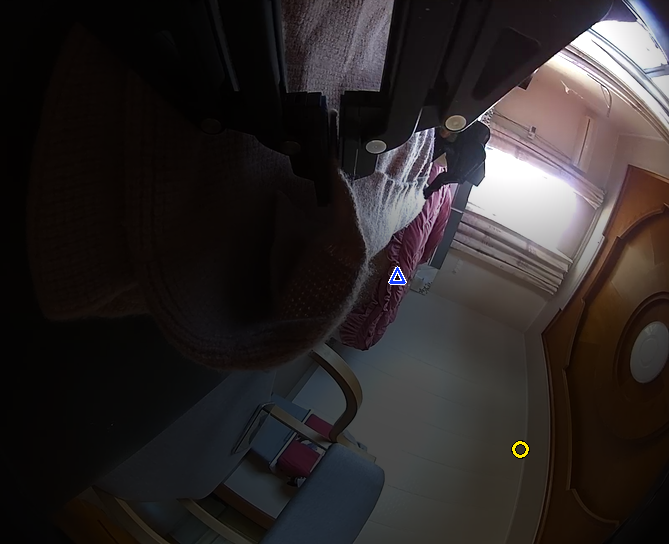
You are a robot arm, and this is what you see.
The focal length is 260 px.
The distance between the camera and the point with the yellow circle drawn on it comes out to one hundred eighty-seven centimetres.
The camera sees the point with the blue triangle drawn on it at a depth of one hundred sixty-nine centimetres.
